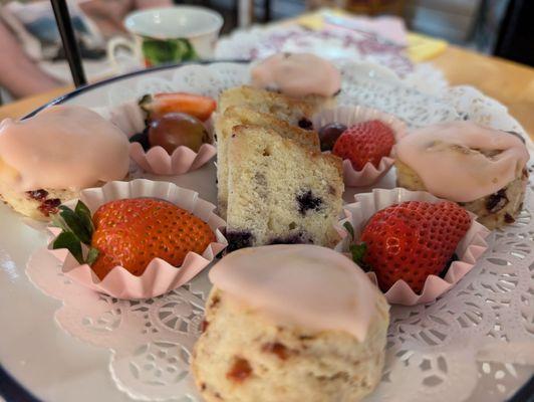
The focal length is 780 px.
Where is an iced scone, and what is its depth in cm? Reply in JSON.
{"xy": [467, 168], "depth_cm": 29.8}
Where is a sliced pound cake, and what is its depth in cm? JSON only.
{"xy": [280, 191], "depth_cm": 28.1}
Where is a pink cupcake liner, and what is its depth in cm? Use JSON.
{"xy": [157, 267], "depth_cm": 26.5}
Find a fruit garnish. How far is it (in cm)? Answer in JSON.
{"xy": [130, 234], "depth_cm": 27.1}
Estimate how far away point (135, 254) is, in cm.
26.9
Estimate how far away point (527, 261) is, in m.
0.287
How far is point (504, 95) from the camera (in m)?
0.437
